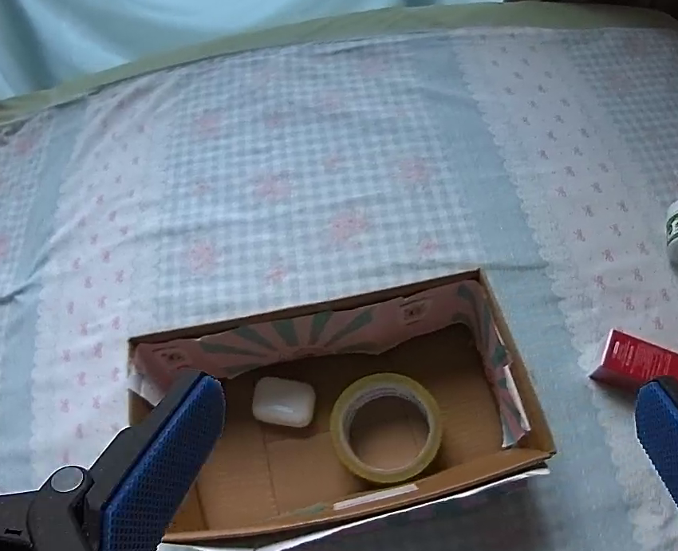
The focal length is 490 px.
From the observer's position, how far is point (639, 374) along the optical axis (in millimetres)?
390

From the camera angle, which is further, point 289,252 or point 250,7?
point 250,7

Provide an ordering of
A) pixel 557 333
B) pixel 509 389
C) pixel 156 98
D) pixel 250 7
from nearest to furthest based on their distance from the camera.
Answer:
pixel 509 389 < pixel 557 333 < pixel 156 98 < pixel 250 7

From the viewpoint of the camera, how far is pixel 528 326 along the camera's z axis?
0.467 m

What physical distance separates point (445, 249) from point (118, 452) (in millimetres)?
460

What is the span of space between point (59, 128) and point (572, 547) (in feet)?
2.900

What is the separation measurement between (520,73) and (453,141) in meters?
0.174

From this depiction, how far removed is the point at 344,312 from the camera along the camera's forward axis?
404mm

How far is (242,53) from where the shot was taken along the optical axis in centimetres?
70.7

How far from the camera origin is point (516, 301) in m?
0.481

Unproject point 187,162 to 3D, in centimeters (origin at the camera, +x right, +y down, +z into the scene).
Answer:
(-20.4, -14.5, 61.9)

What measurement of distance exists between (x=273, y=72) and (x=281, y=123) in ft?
0.357

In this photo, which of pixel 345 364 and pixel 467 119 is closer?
pixel 345 364

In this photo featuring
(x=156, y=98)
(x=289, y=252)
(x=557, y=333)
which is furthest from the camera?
(x=156, y=98)

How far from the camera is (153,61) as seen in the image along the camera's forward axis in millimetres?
729

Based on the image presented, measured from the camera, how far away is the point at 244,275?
20.91 inches

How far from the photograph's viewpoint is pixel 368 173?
57.6 centimetres

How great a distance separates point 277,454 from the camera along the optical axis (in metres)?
0.437

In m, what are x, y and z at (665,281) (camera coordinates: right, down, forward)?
(0.361, 0.013, 0.462)

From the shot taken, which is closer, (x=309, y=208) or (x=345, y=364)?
(x=345, y=364)

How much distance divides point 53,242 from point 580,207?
2.217 ft

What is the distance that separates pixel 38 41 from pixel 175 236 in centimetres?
76.4

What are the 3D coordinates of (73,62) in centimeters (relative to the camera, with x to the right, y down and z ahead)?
(-64.4, -46.8, 95.1)
